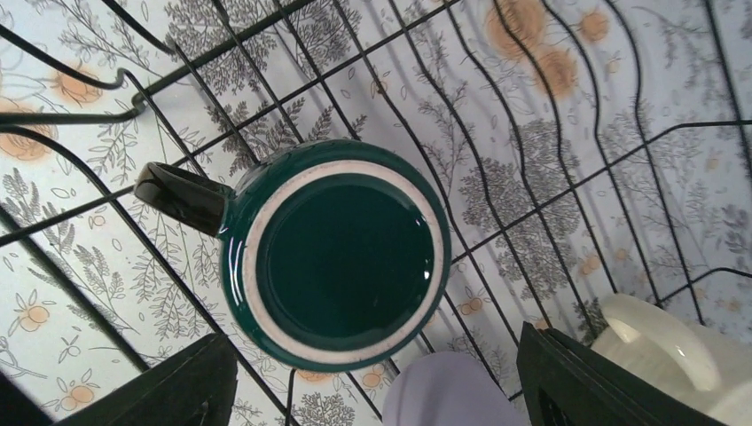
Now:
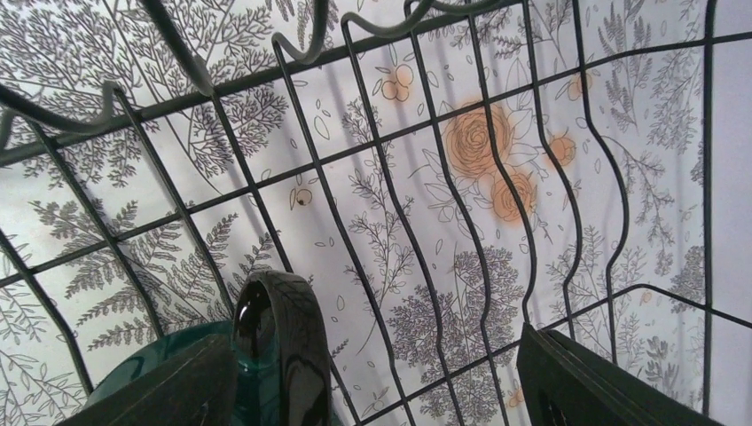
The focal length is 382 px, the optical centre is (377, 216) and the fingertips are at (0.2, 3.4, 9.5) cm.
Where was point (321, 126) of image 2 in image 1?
[386, 29]
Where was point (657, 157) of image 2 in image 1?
[698, 20]
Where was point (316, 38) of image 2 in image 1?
out of view
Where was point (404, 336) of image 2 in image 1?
[476, 204]
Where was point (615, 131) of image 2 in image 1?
[646, 2]
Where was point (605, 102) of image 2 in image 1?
out of view
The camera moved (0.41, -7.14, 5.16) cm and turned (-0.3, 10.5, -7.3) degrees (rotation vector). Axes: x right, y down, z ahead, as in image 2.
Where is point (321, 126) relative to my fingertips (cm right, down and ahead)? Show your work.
Same point in image 1: (386, 29)
Lens distortion: small
Corrected for the turn = (386, 29) rotated by (0.3, -10.5, 7.3) degrees = (340, 23)
Shift in y = 23 − 126 = -103 px
Pixels from centre = 23 − 216 = -193 px
Depth = (focal length × move down − pixels from centre × move ahead) ÷ shift = (382 × (-7.14) − (-193) × 5.16) ÷ (-103) = (-2727.48 − (-995.88)) ÷ (-103) = -1731.6 ÷ (-103) = 16.8 cm
Right of the camera = (x − centre x) × depth ÷ focal length = (321 − 377) × 16.8 ÷ 382 = -2.5 cm
Down from the camera = (y − centre y) × depth ÷ focal length = (126 − 216) × 16.8 ÷ 382 = -4.0 cm
From the fingertips = (right, down, depth) − fingertips = (-2.5, -4.0, 16.8) − (0.2, 3.4, 9.5) = (-2.7, -7.4, 7.3) cm
Is that point where the fingertips would close? no
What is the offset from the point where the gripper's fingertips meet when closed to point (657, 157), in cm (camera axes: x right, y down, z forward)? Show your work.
Same point in image 1: (698, 20)
Lens distortion: small
Corrected for the turn = (698, 20) rotated by (0.3, -10.5, 7.3) degrees = (613, 75)
Shift in y = 75 − 157 = -82 px
Pixels from centre = 75 − 216 = -141 px
Depth = (focal length × move down − pixels from centre × move ahead) ÷ shift = (382 × (-7.14) − (-141) × 5.16) ÷ (-82) = (-2727.48 − (-727.56)) ÷ (-82) = -1999.92 ÷ (-82) = 24.4 cm
Right of the camera ≈ 18.1 cm
Down from the camera ≈ -3.8 cm
From the fingertips = (right, down, depth) − fingertips = (18.1, -3.8, 24.4) − (0.2, 3.4, 9.5) = (17.9, -7.2, 14.9) cm
Is that point where the fingertips would close? no
